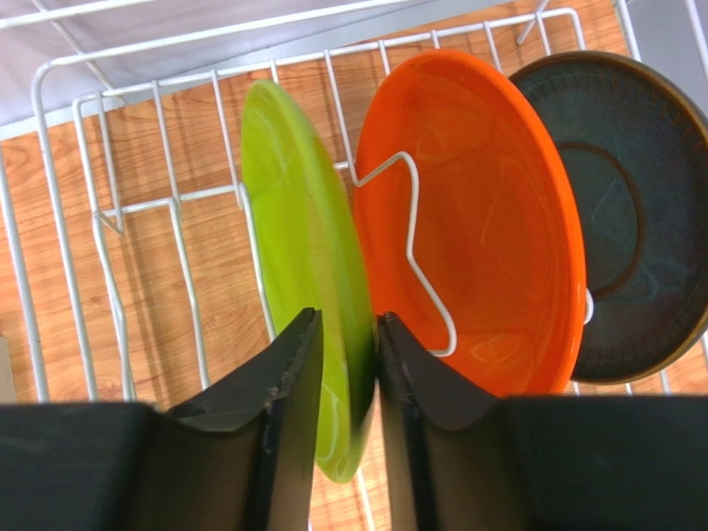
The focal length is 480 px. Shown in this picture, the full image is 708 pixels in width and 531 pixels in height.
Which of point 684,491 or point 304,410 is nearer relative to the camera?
point 684,491

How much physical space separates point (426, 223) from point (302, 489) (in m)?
0.116

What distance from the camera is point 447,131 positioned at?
17.5 cm

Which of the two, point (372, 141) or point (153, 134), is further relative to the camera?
point (153, 134)

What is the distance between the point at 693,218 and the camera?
162 millimetres

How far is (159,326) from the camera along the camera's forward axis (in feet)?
0.824

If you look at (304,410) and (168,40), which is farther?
(168,40)

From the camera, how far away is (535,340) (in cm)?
15.0

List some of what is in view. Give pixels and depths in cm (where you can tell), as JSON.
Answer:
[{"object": "lime green plate", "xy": [297, 199]}, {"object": "orange plate", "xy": [485, 232]}, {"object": "dark grey-teal plate", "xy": [651, 210], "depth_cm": 17.5}]

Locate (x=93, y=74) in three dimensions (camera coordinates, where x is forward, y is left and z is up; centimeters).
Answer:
(22.9, 12.8, 9.4)

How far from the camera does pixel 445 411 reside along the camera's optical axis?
70 millimetres

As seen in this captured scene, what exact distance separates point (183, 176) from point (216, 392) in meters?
0.198

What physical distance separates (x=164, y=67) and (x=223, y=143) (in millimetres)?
48

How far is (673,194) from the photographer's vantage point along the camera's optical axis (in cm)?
16.7

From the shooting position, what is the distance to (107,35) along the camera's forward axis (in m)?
0.207

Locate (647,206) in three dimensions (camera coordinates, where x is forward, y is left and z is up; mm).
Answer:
(176, -109, 22)

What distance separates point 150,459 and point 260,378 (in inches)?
1.91

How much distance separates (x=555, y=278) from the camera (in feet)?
0.447
